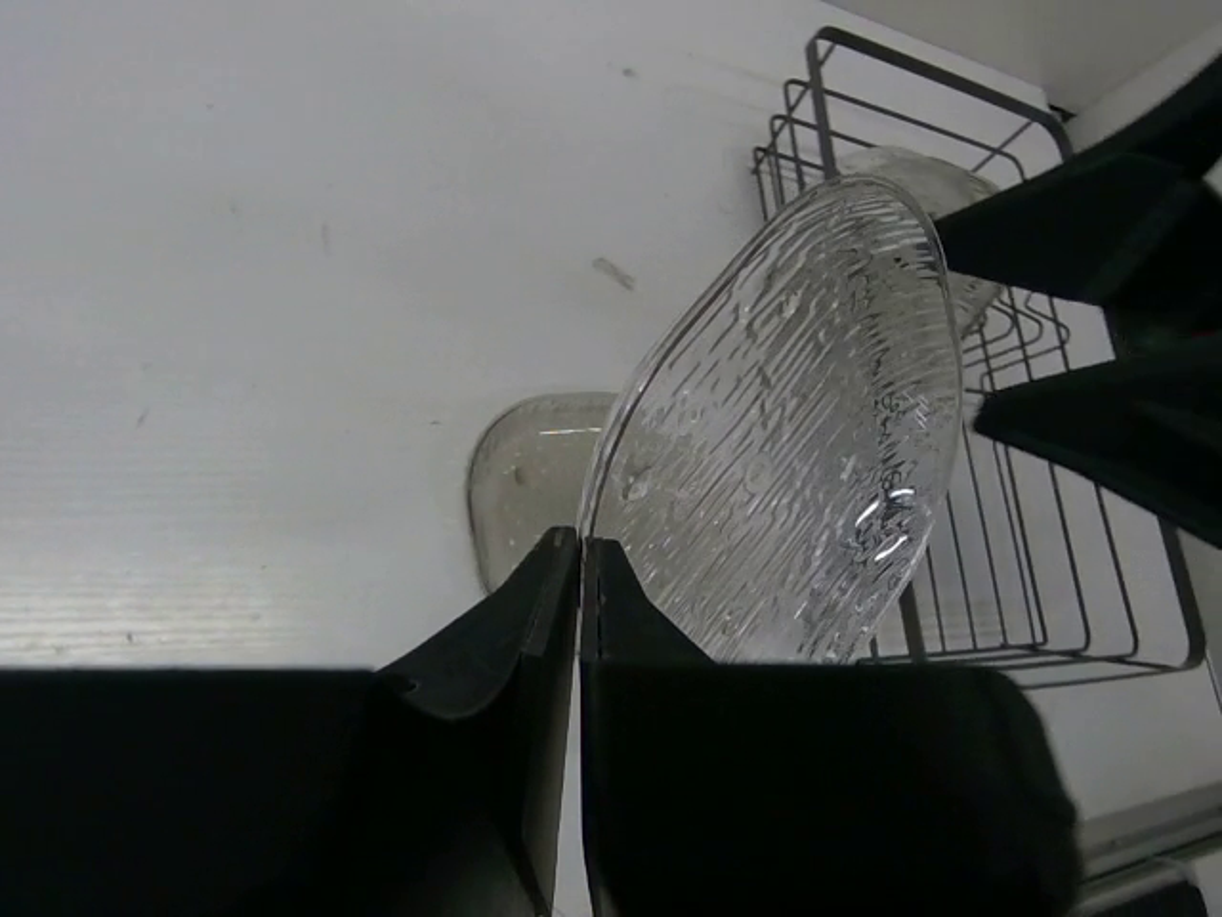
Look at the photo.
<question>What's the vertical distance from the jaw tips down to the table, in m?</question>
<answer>0.241 m</answer>
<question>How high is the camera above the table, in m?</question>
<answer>0.377 m</answer>
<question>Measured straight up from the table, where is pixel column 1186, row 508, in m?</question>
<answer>0.271 m</answer>
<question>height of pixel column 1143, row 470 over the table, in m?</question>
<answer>0.268 m</answer>
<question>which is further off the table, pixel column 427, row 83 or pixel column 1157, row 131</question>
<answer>Pixel column 1157, row 131</answer>
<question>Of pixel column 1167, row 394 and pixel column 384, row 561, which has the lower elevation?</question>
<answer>Pixel column 384, row 561</answer>
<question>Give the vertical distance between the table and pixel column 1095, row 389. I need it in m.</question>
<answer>0.275 m</answer>
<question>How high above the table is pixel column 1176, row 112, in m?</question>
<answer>0.284 m</answer>
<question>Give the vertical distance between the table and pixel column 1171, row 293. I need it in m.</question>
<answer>0.260 m</answer>
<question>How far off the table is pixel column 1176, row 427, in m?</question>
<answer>0.280 m</answer>
